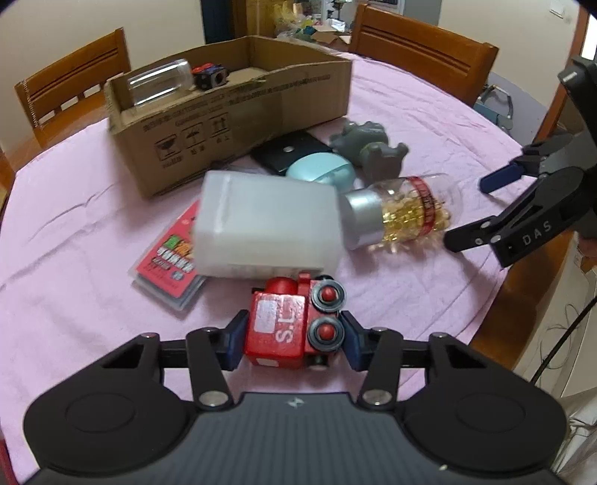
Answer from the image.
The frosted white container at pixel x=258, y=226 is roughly 0.08 m across.
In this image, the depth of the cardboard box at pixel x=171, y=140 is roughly 0.20 m.
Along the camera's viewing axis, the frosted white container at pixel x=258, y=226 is 0.15 m out.
